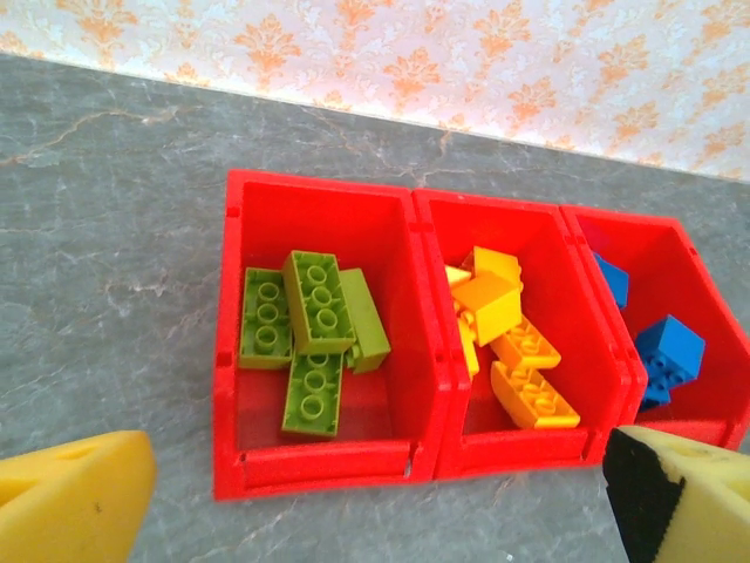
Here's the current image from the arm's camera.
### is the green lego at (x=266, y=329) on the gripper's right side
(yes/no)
no

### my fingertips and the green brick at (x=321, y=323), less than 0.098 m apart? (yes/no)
no

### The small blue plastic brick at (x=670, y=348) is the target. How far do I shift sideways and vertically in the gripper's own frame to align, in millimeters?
206 right / 108 down

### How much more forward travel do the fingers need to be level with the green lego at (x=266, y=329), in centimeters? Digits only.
17.9

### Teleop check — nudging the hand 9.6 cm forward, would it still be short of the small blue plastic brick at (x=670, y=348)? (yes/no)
yes

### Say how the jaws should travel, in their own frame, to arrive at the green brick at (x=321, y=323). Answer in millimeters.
32 left / 70 down / 169 forward

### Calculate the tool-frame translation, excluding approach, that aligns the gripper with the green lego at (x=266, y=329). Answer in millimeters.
69 left / 81 down

